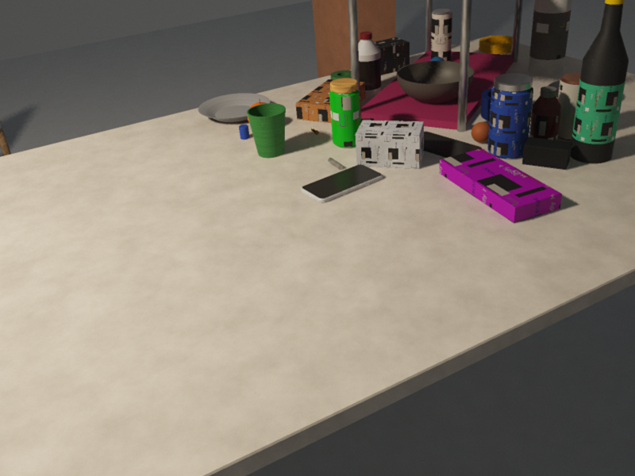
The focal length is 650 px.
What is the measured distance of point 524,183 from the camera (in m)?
1.120

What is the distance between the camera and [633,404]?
5.487 ft

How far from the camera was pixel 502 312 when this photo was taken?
0.874 metres

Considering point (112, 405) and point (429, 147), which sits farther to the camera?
point (429, 147)

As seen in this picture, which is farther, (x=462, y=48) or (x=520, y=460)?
(x=520, y=460)

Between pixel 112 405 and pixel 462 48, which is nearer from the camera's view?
pixel 112 405

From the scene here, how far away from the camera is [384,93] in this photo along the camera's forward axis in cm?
160.0

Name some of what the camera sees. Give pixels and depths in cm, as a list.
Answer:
- ball (480, 132): 132.1 cm
- plate (230, 106): 163.8 cm
- phone (446, 145): 133.0 cm

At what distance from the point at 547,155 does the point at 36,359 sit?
36.61 inches

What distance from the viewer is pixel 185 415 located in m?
0.757

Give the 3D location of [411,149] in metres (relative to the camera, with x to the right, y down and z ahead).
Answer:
(0.180, -0.169, 1.248)

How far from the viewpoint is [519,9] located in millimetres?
1716

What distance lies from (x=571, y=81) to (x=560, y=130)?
0.103 metres

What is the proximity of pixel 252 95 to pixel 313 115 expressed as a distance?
220 mm

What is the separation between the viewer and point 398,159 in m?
1.266

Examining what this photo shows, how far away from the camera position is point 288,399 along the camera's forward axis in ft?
2.516

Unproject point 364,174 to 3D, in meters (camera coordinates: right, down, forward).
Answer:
(0.090, -0.120, 1.243)

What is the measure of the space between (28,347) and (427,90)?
978 millimetres
